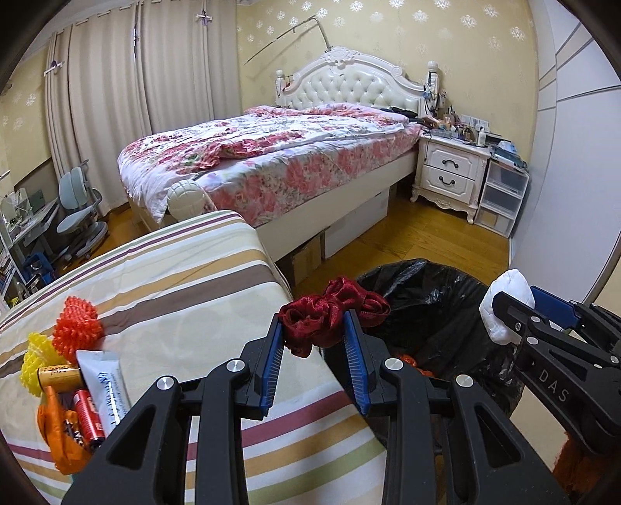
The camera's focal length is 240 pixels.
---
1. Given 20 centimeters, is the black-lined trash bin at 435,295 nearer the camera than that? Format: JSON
{"result": false}
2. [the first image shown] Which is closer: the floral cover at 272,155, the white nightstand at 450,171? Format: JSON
{"result": "floral cover"}
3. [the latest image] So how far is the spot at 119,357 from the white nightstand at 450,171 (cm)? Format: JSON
{"result_cm": 178.2}
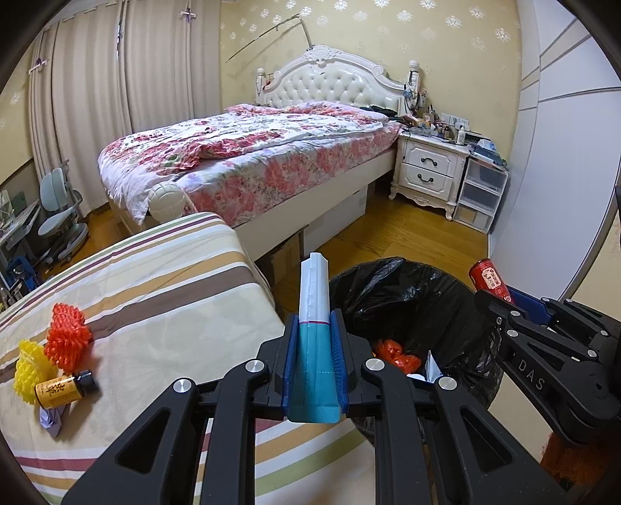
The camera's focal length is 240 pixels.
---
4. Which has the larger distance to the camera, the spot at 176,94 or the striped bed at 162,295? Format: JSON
{"result": "spot at 176,94"}
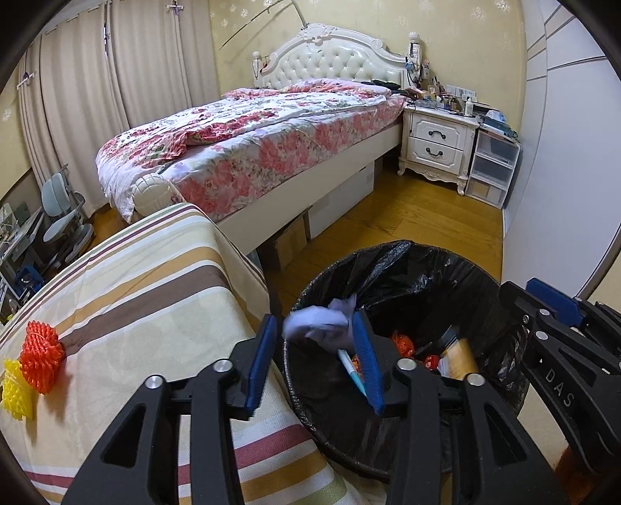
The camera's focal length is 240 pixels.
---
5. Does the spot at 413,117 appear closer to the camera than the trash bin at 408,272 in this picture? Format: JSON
{"result": false}
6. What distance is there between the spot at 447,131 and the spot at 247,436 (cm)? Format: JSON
{"result_cm": 167.7}
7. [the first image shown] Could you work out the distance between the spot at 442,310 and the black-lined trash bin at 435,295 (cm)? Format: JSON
{"result_cm": 2.7}
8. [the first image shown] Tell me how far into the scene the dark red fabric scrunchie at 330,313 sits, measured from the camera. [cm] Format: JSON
{"result_cm": 11.3}
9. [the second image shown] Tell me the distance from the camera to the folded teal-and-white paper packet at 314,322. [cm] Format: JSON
{"result_cm": 10.9}
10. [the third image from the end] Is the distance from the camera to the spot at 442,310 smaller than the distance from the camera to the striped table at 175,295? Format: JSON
{"result": false}
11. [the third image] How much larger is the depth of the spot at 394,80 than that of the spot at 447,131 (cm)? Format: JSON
{"result_cm": 22.6}
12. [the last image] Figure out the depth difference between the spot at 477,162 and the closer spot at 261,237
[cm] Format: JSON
{"result_cm": 41.9}
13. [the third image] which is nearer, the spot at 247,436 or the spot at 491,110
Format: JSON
{"result": "spot at 247,436"}
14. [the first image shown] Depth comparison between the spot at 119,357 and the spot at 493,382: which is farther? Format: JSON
{"result": "spot at 493,382"}
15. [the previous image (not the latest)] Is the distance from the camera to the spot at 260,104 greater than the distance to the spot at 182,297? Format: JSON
{"result": true}
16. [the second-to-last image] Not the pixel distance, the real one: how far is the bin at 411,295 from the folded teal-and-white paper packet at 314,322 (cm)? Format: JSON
{"result_cm": 27.4}
